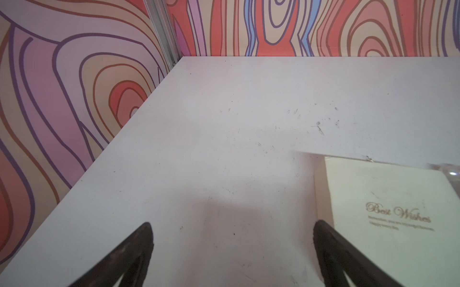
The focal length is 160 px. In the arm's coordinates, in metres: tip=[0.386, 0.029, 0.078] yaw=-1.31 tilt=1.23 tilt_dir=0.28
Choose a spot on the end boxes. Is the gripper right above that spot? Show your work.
End boxes: pixel (388, 199)
Where the gripper would land: (236, 255)
Error right in the image ≈ 0.121 m
Error up in the image ≈ 0.026 m
Image right, in the arm's axes = (cos(yaw), sin(yaw)) = (cos(-1.31), sin(-1.31)) = (0.258, -0.966)
Image up, in the arm's axes = (-sin(yaw), cos(yaw)) = (0.966, 0.258)
Move = error right × image right + error up × image up = 0.121 × (0.258, -0.966) + 0.026 × (0.966, 0.258) = (0.056, -0.110) m
Goal = tip + move = (0.386, 0.029) + (0.056, -0.110) = (0.442, -0.081) m
Distance to move = √(0.056² + (-0.110)²) = 0.123 m
Lined up (within 0.02 m)? 0.123 ≥ 0.02, so no
